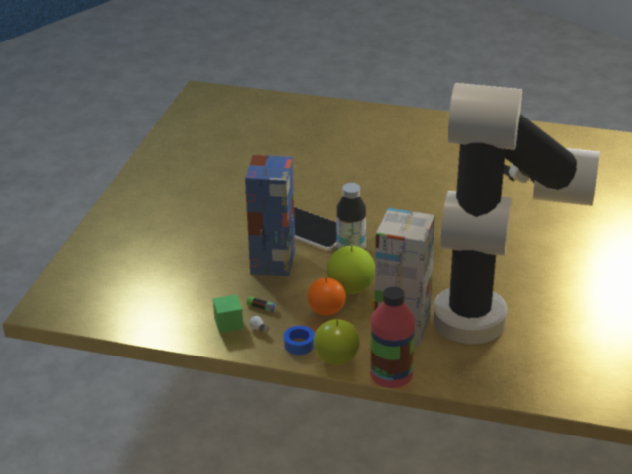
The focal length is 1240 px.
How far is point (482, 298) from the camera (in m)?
1.888
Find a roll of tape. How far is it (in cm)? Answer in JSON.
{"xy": [299, 334], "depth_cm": 192.2}
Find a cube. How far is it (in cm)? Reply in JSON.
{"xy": [228, 313], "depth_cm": 192.3}
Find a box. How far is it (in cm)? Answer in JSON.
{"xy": [271, 214], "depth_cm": 199.4}
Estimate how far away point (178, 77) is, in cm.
402.4
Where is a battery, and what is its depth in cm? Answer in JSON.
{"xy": [262, 304], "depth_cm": 197.8}
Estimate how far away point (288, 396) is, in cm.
274.9
